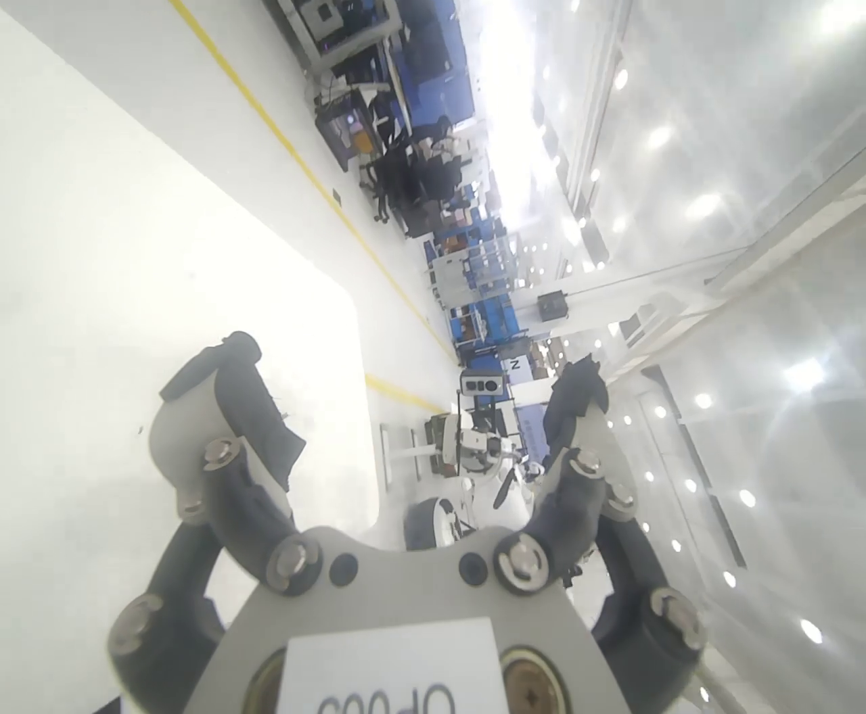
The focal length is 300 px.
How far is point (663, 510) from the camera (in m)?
5.404
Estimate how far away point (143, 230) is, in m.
0.349
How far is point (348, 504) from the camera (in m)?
0.612
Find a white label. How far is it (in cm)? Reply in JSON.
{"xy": [434, 668], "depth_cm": 4.7}
